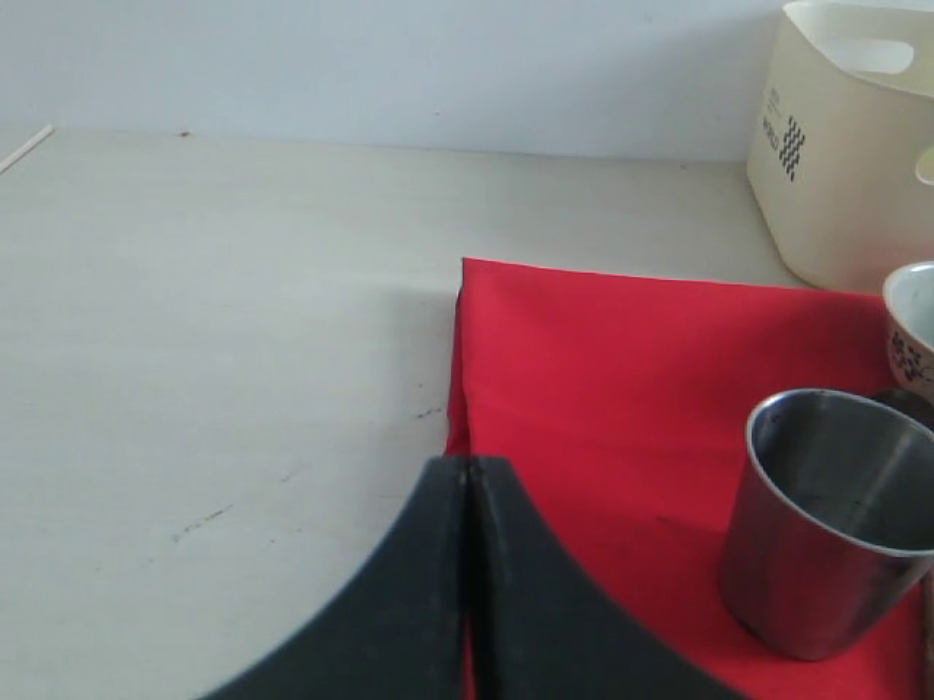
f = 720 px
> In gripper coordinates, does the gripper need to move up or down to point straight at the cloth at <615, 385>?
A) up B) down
B)
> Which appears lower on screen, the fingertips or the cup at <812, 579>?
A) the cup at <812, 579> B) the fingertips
A)
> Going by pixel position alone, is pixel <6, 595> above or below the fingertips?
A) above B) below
B)
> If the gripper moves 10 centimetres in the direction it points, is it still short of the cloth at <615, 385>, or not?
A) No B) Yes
B)
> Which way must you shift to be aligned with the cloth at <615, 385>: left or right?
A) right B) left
A)
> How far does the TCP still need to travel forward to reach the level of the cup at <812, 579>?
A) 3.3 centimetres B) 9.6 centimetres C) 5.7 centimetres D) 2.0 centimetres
B)
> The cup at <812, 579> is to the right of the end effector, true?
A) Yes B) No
A)
